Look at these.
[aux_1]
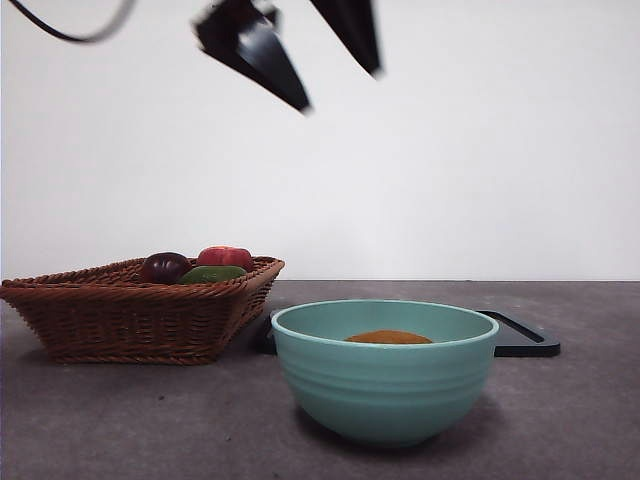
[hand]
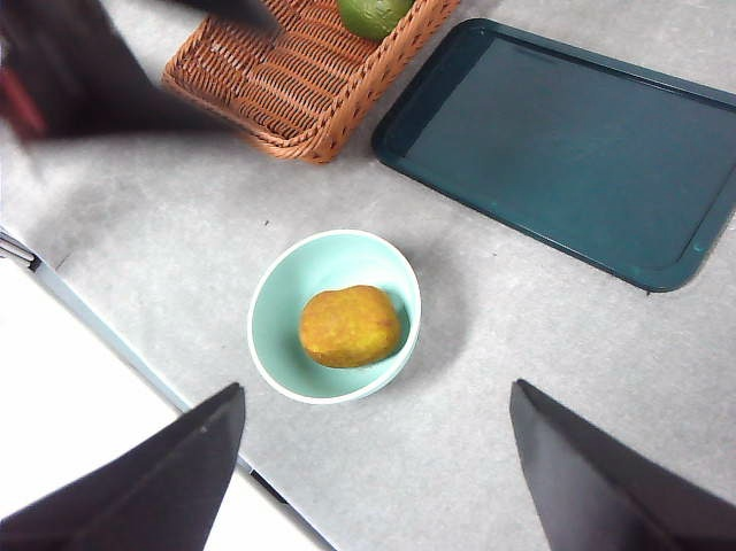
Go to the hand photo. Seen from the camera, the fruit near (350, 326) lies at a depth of 34.5 cm.
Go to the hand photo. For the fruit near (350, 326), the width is 7.0 cm.
